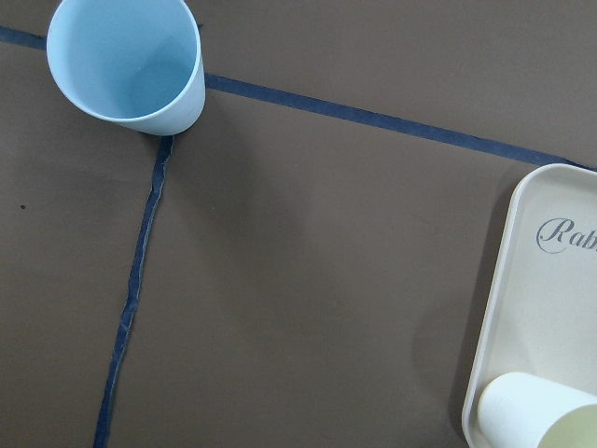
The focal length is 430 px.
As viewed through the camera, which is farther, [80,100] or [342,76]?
[342,76]

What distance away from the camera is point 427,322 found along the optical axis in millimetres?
315

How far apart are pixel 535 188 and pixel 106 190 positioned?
1.006ft

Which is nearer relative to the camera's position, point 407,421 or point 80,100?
point 80,100

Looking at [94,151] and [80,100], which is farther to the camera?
[94,151]

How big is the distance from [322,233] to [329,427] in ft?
0.452

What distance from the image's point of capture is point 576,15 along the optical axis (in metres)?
0.323

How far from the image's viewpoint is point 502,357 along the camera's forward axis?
316 millimetres

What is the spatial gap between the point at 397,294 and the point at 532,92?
18.0cm

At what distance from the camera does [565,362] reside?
0.320 m

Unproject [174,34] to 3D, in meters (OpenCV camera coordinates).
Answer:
(-0.076, -0.118, 0.265)

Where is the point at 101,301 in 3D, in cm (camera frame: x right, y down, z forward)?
(-13.6, 5.2, 29.9)

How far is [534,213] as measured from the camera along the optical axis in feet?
1.045

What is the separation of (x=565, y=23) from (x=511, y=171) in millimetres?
119

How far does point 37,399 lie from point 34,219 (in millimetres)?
123

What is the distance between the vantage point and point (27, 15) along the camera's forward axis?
0.296 metres

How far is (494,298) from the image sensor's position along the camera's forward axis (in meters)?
0.312

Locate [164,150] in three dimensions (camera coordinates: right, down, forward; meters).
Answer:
(-0.094, -0.053, 0.303)

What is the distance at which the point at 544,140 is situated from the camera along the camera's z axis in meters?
0.321

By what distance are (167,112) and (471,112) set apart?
21.6 centimetres

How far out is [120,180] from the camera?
0.300 metres
